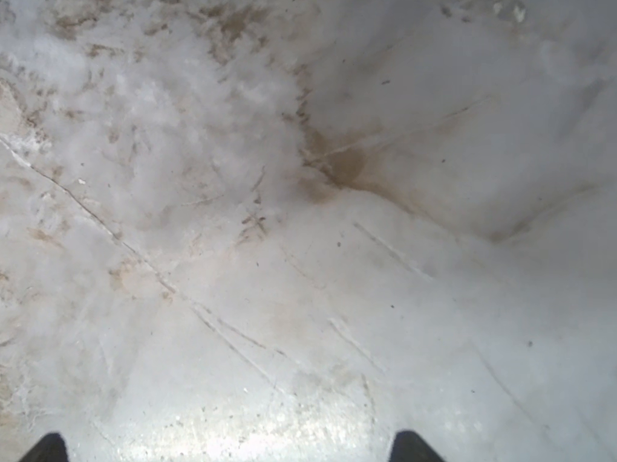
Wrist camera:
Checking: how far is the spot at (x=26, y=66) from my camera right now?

From the viewpoint of this photo, the spot at (x=26, y=66) is 14.8 cm away.

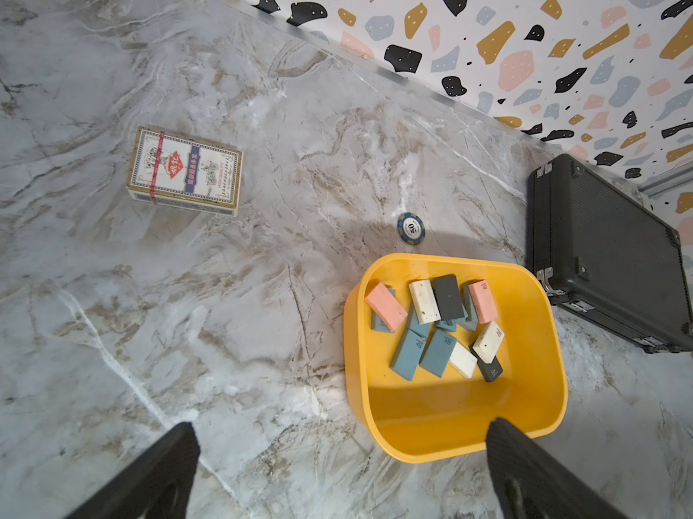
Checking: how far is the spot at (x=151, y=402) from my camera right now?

From the viewpoint of this photo, the spot at (x=151, y=402) is 22.2 cm away.

